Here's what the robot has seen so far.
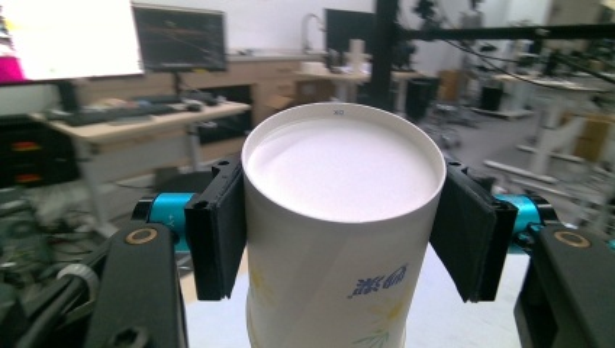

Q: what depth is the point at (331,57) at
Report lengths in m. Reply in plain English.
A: 2.85 metres or so.
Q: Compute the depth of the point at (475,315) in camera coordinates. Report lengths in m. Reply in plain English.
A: Maybe 0.39 metres.
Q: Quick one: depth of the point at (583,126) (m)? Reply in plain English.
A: It's about 2.69 metres away.
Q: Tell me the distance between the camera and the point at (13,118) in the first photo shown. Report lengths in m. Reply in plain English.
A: 2.04 metres, roughly.
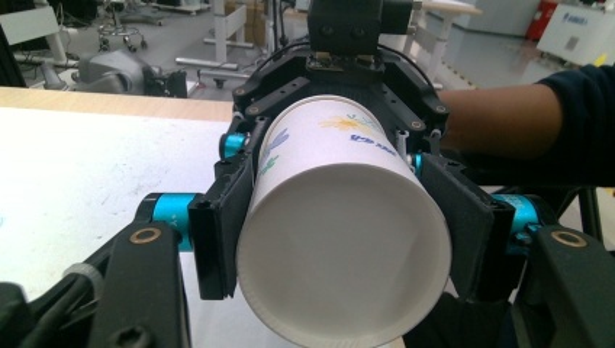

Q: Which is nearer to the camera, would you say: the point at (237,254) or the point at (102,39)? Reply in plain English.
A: It's the point at (237,254).
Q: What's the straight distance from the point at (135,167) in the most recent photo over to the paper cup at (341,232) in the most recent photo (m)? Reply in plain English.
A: Straight line: 0.33 metres.
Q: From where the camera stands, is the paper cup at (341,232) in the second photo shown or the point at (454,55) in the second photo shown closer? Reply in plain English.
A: Looks like the paper cup at (341,232) in the second photo shown.
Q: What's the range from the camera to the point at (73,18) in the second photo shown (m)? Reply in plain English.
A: It's about 3.15 metres away.
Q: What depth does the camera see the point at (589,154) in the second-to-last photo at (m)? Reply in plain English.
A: The point at (589,154) in the second-to-last photo sits about 2.73 metres away.
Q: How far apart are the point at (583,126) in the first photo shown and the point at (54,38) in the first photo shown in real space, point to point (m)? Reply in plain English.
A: Approximately 3.69 metres.
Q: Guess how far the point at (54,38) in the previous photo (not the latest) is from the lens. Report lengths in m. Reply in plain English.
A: Around 1.28 metres.
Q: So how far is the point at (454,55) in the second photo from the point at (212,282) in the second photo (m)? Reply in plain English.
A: About 4.38 metres, straight-line.
